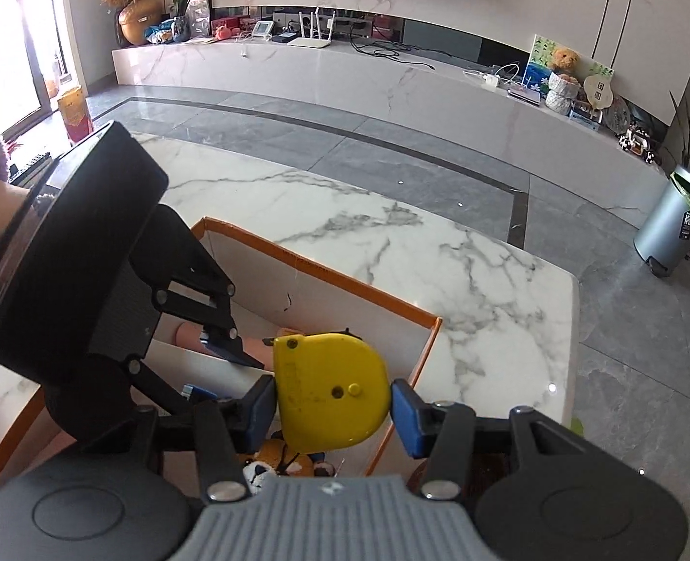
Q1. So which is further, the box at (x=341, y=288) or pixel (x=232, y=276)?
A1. pixel (x=232, y=276)

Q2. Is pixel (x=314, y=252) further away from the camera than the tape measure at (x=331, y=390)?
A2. yes

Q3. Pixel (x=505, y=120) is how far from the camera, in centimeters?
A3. around 134.6 centimeters

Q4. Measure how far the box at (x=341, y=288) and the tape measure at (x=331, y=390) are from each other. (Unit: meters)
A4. around 0.153 meters

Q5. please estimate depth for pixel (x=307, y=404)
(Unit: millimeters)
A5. around 122 millimeters

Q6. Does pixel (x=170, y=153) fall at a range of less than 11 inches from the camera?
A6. no

